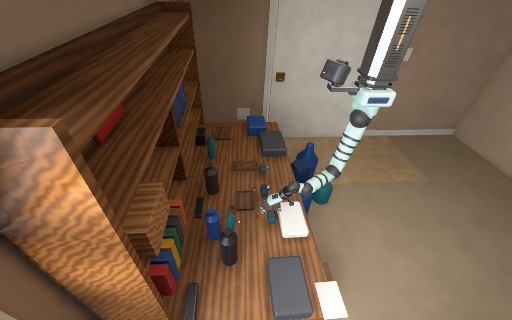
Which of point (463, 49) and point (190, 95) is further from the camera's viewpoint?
point (463, 49)

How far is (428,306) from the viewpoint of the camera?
2036 mm

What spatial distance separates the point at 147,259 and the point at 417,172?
3.810 m

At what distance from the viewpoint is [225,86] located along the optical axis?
337.3cm

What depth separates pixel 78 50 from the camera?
84.6 centimetres

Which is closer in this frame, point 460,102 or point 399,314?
point 399,314

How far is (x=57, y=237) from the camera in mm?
604

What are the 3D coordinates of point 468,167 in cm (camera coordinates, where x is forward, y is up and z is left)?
(358.8, -11.7, -332.1)

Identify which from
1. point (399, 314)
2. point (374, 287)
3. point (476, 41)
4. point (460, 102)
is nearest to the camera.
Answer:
point (399, 314)

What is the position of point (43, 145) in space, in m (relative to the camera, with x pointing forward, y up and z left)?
(0.427, 0.027, 0.395)

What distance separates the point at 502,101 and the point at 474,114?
0.430 metres

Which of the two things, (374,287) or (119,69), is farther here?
(374,287)

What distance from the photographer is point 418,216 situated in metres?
2.803

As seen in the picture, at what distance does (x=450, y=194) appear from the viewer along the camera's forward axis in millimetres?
3116

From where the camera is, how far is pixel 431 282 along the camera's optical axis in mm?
2198

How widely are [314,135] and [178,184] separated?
2951 millimetres

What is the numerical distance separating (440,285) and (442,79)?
309.1 cm

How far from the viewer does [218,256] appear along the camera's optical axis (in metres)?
1.426

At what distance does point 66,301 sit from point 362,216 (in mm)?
2768

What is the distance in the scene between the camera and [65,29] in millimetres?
852

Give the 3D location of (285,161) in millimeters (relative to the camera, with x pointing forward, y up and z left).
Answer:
(2169, -14, -279)

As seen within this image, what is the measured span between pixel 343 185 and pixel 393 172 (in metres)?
0.886

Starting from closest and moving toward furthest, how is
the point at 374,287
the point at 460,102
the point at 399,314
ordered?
the point at 399,314 → the point at 374,287 → the point at 460,102
